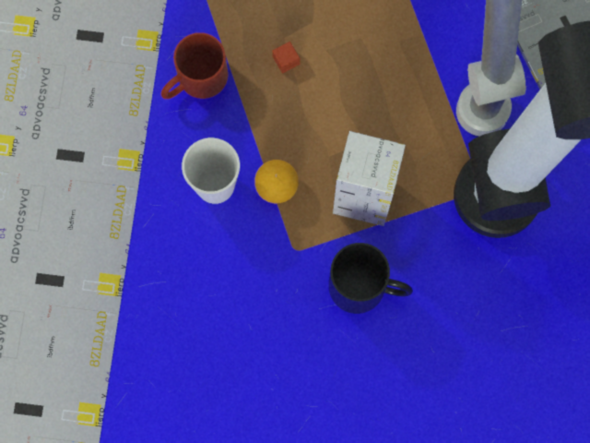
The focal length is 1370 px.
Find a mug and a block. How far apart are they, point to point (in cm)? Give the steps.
Mug: pixel (362, 279), depth ≈ 195.1 cm
Block: pixel (286, 57), depth ≈ 199.5 cm
Difference in the image plane ≈ 33.9 cm
Depth difference = 199.5 − 195.1 = 4.4 cm
Straight-line distance = √(difference in the image plane² + depth difference²) = √(33.9² + 4.4²) = 34.2 cm
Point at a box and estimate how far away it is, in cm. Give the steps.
Position in the image: (367, 178)
Edges: (339, 171), (395, 185)
Apparent span = √((395 − 339)² + (185 − 171)²) = 58 px
Physical span ≈ 7.4 cm
Distance = focal length × physical span ÷ apparent span = 1370 × 7.4 ÷ 58 = 174.8 cm
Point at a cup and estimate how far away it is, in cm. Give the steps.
Position in the image: (211, 169)
Edges: (191, 146), (234, 189)
Apparent span = √((234 − 191)² + (189 − 146)²) = 61 px
Physical span ≈ 8.5 cm
Distance = focal length × physical span ÷ apparent span = 1370 × 8.5 ÷ 61 = 190.9 cm
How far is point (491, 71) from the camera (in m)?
1.814
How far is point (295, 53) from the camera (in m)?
1.997
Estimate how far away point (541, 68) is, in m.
2.011
